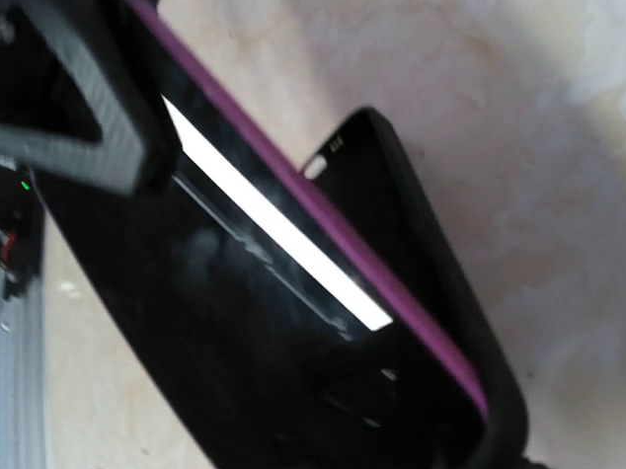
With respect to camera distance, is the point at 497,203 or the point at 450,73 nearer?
the point at 497,203

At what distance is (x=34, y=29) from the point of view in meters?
0.12

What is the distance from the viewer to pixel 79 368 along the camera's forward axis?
31.6 centimetres

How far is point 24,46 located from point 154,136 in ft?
0.19

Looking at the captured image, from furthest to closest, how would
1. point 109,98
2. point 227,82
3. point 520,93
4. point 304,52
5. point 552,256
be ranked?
point 227,82
point 304,52
point 520,93
point 552,256
point 109,98

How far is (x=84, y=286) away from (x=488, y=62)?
30.2 cm

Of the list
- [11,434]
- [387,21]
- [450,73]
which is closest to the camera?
[450,73]

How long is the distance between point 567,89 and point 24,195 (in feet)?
1.55

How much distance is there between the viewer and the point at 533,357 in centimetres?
14.1

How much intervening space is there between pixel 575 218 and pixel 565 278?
1.9cm

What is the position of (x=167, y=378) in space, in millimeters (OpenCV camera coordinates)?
(-37, 37, 123)

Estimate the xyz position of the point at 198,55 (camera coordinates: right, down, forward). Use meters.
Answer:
(-0.079, -0.124, 0.334)

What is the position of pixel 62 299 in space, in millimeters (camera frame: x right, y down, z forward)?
(-194, 51, 364)

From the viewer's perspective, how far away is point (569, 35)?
16.2 centimetres

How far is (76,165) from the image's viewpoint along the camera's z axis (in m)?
0.12

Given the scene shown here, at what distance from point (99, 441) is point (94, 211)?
20.8 cm

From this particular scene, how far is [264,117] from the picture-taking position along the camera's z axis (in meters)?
0.26

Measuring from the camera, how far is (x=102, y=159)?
0.12 meters

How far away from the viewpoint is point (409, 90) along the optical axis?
0.664 feet

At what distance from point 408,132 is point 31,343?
357 millimetres

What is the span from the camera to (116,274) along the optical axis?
12.8 centimetres

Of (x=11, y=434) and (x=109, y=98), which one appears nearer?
(x=109, y=98)

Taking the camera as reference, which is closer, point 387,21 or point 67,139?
point 67,139
